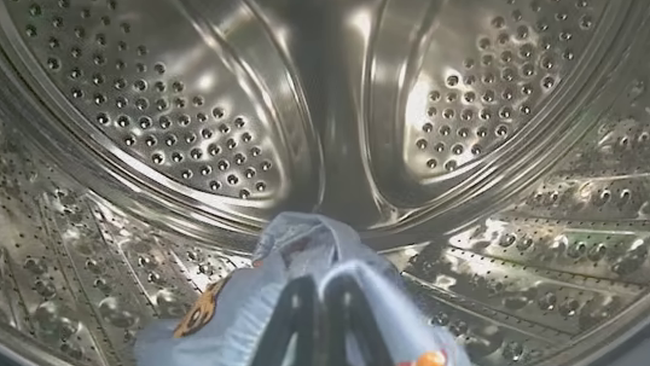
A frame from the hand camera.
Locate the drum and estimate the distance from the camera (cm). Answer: (108, 69), 46.5 cm
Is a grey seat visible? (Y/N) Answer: N
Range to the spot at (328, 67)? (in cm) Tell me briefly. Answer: Roughly 45.0 cm.
